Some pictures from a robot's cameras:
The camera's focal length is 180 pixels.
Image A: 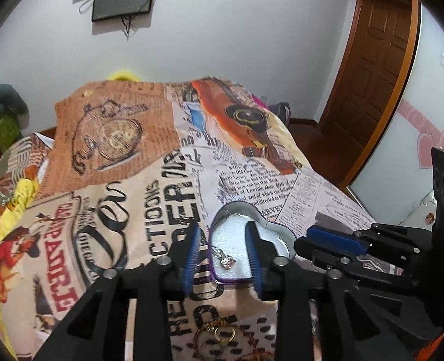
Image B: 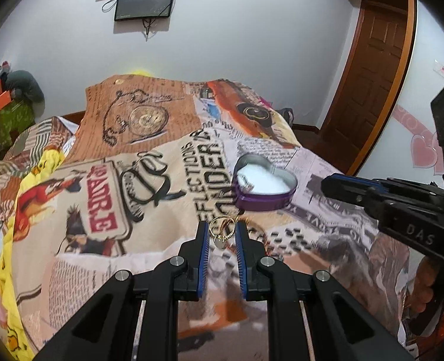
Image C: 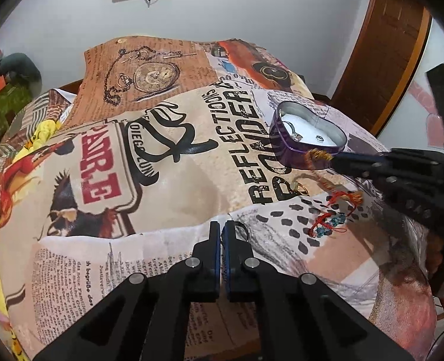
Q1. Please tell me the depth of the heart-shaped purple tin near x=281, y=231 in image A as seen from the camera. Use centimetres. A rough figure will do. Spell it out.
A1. twenty centimetres

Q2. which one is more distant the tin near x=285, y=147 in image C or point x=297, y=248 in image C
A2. the tin near x=285, y=147 in image C

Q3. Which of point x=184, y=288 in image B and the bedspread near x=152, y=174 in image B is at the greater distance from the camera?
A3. the bedspread near x=152, y=174 in image B

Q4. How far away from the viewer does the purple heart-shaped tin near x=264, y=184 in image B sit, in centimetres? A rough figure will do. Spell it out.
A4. twenty-six centimetres

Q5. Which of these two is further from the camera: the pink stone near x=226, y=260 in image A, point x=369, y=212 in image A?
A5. point x=369, y=212 in image A

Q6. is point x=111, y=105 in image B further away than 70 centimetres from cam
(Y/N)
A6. N

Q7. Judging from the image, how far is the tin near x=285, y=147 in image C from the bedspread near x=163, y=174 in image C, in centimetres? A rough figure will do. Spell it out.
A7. twelve centimetres

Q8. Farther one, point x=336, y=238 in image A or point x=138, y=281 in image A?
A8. point x=336, y=238 in image A

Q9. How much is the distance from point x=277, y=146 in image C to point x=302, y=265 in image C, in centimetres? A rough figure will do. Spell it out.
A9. thirteen centimetres

